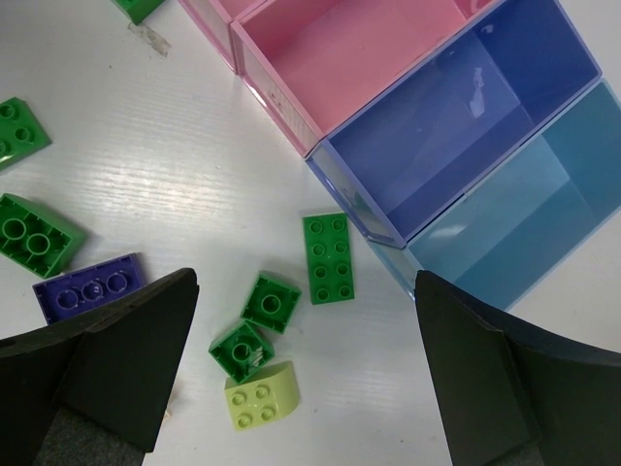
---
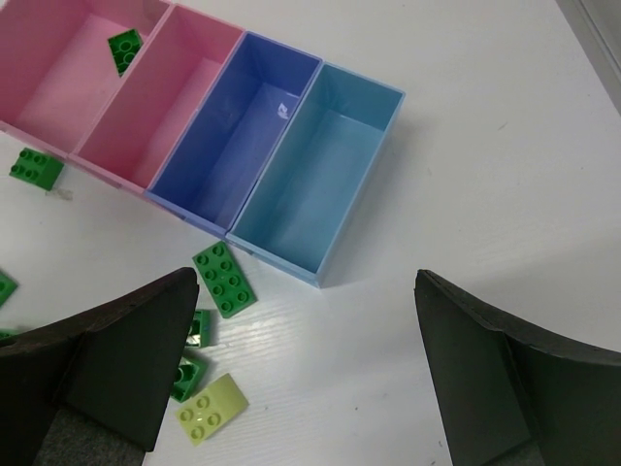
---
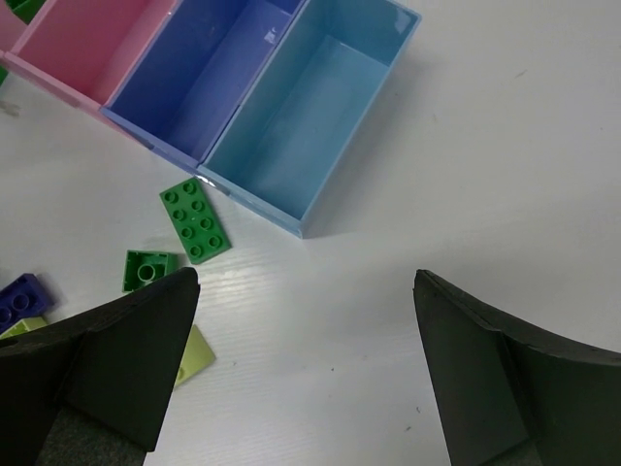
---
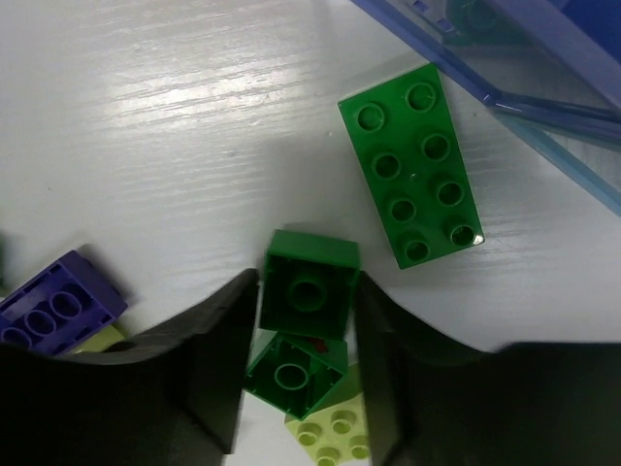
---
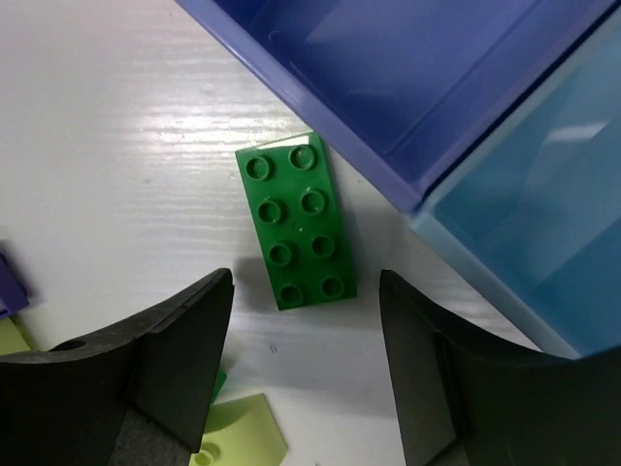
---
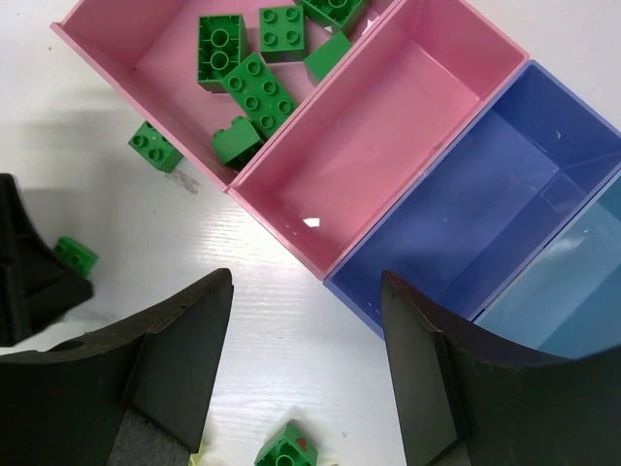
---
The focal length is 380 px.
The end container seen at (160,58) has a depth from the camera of 29.2 cm.
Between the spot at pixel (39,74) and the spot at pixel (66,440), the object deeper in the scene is the spot at pixel (39,74).
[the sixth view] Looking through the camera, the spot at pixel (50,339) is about 30.2 cm away.
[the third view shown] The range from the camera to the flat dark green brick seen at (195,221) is 29.9 cm.
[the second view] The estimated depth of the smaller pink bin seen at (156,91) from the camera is 35.8 cm.
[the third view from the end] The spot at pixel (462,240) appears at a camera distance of 13.4 cm.
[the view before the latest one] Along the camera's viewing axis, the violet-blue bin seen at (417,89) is 13.0 cm out.
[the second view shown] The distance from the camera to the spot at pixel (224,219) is 35.8 cm.
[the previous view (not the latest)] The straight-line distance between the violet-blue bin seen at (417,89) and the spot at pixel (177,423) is 12.4 cm.
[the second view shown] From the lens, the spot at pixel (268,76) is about 37.5 cm away.
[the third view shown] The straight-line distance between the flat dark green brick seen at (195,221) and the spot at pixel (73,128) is 13.5 cm.
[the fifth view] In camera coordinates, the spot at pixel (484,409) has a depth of 5.6 cm.
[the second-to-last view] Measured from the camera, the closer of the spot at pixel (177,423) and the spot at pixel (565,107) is the spot at pixel (177,423).
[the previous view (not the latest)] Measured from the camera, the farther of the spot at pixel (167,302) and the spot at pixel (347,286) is the spot at pixel (347,286).
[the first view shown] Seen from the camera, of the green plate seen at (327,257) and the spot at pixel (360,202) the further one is the green plate seen at (327,257).
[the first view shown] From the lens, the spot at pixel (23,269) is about 24.8 cm away.
